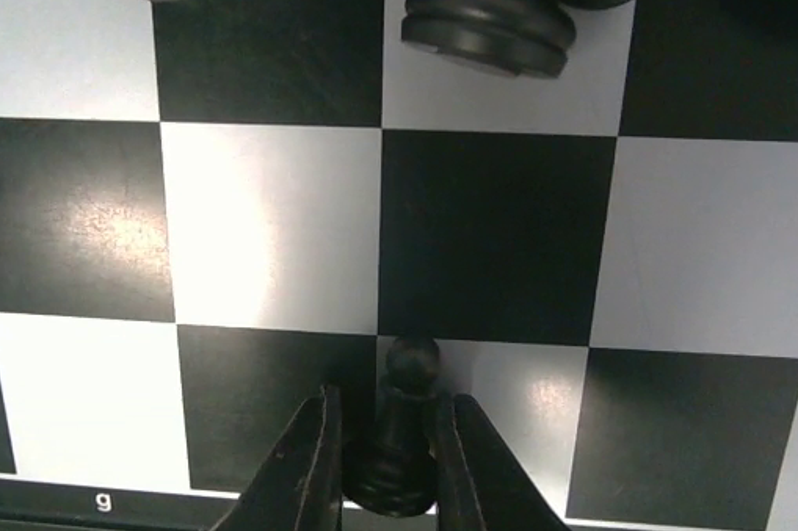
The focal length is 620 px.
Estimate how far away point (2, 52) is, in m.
0.086
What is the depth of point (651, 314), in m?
0.088
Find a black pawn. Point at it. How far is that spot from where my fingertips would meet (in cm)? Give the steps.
Where the fingertips would meet: at (387, 429), depth ≈ 9.6 cm
Black pawn: at (388, 480), depth ≈ 8.6 cm
Ahead = object depth − fingertip depth = 8.6 − 9.6 = -1.0 cm
Right of the fingertips ≈ 0.0 cm
Down from the fingertips ≈ 0.4 cm
Straight-line distance = √(ahead² + right² + down²) = √((-1.0)² + 0.0² + 0.4²) = 1.1 cm
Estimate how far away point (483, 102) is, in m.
0.082
